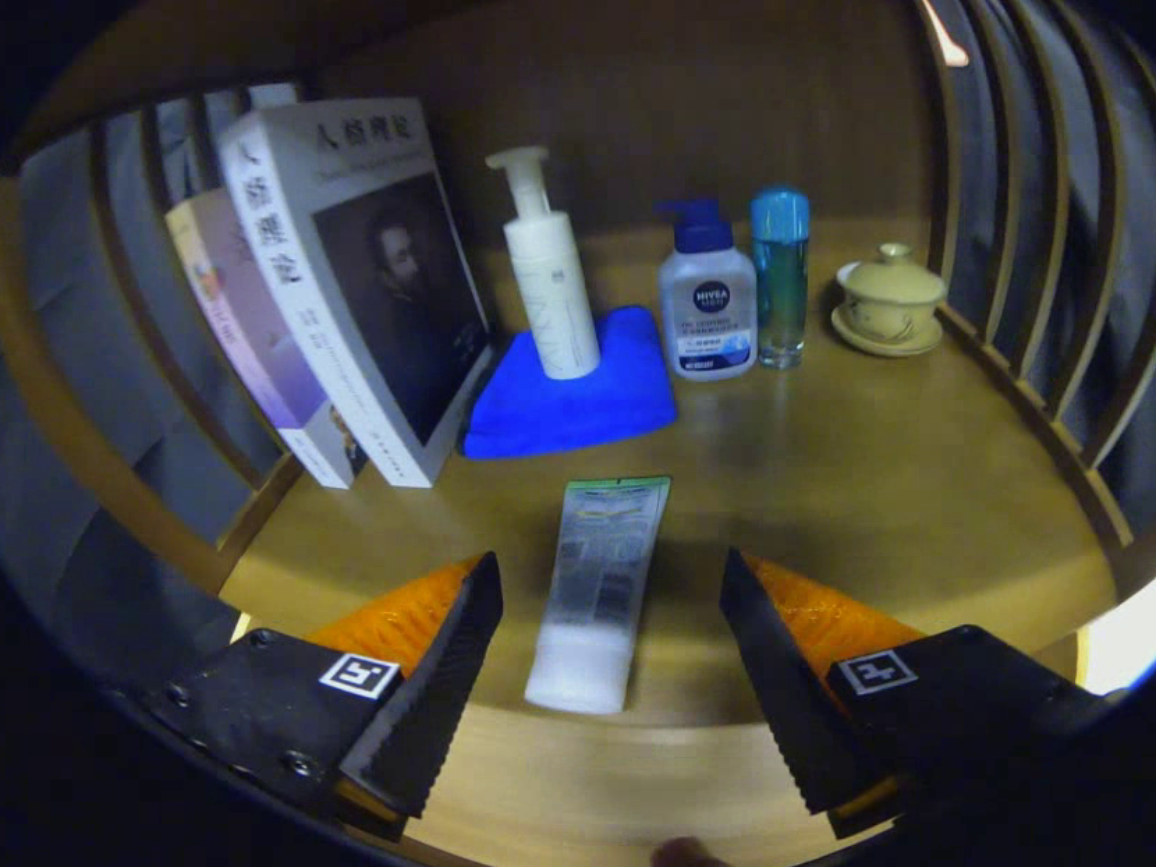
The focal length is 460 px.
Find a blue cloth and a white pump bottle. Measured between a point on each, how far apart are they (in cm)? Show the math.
Blue cloth: pixel (535, 413), depth ≈ 28.0 cm
White pump bottle: pixel (542, 243), depth ≈ 26.1 cm
Gap across the image ≈ 11.9 cm
Depth gap = 28.0 − 26.1 = 1.9 cm
Distance = √(gap across the image² + depth gap²) = √(11.9² + 1.9²) = 12.1 cm
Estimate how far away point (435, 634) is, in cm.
8.9
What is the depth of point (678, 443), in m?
0.268
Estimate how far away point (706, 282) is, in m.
0.263
